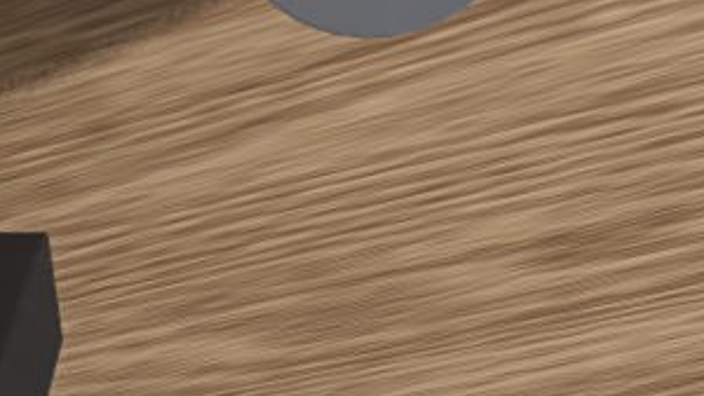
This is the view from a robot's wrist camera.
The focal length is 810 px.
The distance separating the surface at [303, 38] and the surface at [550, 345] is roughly 4.3 in.
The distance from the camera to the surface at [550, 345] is 8.7 in.
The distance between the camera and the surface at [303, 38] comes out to 6.4 in.
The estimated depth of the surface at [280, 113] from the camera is 6.7 in.
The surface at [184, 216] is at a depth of 7.2 in.
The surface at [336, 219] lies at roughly 7.4 in from the camera.
